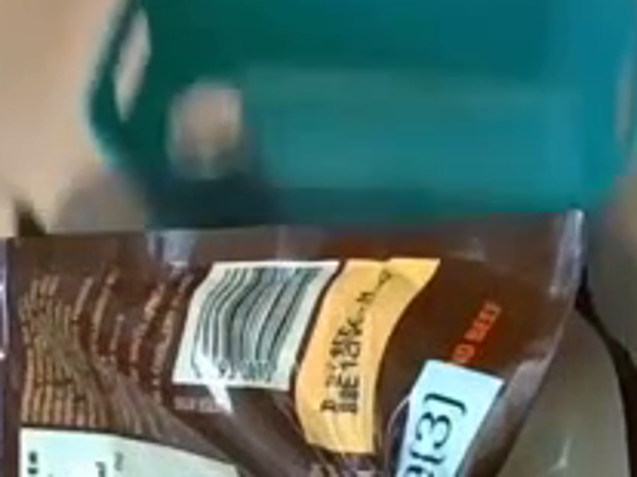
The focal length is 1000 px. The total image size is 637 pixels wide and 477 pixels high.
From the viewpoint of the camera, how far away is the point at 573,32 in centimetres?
44.6

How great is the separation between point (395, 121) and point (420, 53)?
1.29 inches

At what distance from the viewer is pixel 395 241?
12.2cm

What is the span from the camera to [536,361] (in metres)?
0.10

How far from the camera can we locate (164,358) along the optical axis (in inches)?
5.27

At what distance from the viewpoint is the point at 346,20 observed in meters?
0.47

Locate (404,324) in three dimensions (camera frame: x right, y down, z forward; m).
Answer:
(0.010, 0.010, 0.113)

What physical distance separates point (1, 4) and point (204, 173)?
0.777 feet

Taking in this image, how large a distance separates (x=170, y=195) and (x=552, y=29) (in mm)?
191

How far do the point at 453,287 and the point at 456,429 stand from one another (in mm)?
18

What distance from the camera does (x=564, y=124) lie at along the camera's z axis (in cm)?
46.3

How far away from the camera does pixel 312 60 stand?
486 millimetres

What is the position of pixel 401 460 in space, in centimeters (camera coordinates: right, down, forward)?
(0.9, 2.3, 10.3)

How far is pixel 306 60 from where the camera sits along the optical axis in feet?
1.59

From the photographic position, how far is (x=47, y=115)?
50.3cm

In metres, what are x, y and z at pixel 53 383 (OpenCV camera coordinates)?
(-0.040, 0.022, 0.149)

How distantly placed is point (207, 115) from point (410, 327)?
300mm
